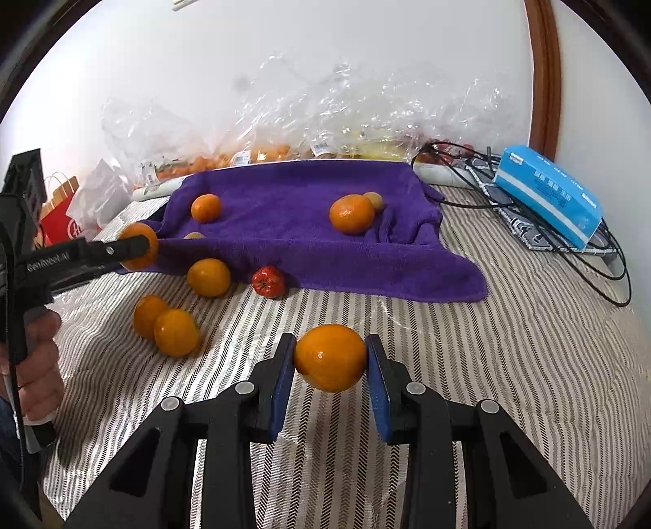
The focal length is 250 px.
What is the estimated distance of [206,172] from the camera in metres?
0.358

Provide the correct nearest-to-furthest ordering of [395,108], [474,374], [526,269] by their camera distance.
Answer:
[474,374]
[526,269]
[395,108]

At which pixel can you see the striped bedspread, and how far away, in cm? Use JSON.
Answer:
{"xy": [509, 346], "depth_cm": 13.9}

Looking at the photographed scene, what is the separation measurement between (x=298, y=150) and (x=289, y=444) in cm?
42.1

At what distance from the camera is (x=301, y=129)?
1.332 feet

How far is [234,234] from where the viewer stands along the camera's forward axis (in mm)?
258

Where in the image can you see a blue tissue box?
(547,189)

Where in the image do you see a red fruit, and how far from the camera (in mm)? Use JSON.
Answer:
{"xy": [267, 281], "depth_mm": 180}

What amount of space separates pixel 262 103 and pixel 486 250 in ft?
1.490

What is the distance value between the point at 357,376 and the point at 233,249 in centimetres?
14.0

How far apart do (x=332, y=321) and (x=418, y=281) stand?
67 millimetres

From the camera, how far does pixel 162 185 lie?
1.335 feet

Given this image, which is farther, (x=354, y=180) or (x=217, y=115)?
(x=217, y=115)

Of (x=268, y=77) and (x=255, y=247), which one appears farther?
(x=268, y=77)

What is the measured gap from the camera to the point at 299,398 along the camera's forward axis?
0.130 m

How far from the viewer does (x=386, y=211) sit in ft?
0.842

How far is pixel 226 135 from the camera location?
43.9cm

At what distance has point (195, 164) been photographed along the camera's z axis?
0.443 metres

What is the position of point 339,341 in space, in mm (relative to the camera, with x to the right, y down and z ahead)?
(4, 27, 103)

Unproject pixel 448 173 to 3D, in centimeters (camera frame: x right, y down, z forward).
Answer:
(17.5, -15.3, 31.9)

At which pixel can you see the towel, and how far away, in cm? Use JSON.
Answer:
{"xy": [293, 228], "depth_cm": 25.6}

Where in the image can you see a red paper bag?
(61, 220)
